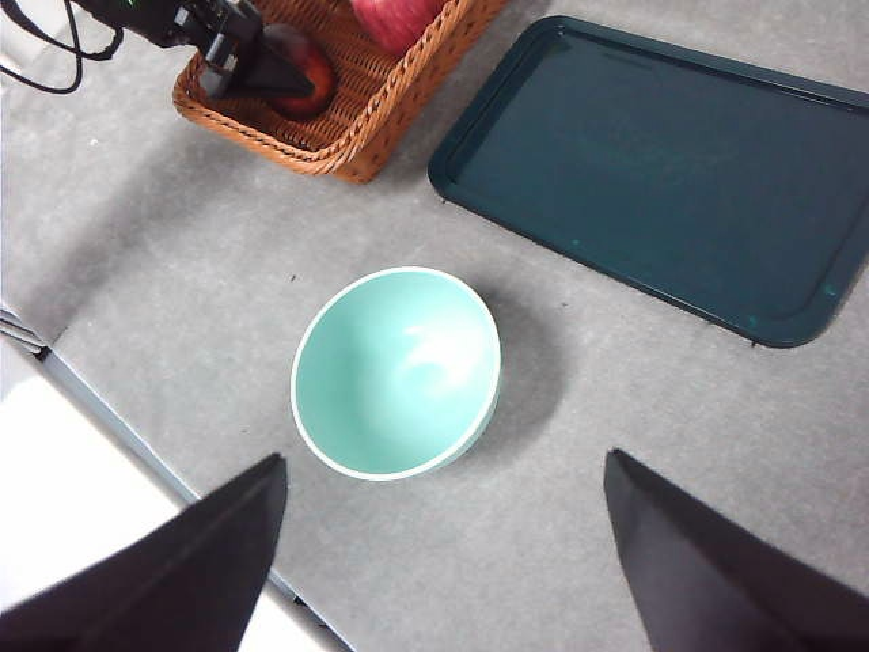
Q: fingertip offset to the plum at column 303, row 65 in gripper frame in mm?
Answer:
Left by 104 mm, then up by 86 mm, then forward by 387 mm.
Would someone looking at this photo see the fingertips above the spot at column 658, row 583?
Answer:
Yes.
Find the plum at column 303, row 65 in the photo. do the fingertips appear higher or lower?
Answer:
Lower.
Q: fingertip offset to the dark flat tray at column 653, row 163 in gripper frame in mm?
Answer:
Right by 130 mm, then up by 27 mm, then forward by 289 mm.
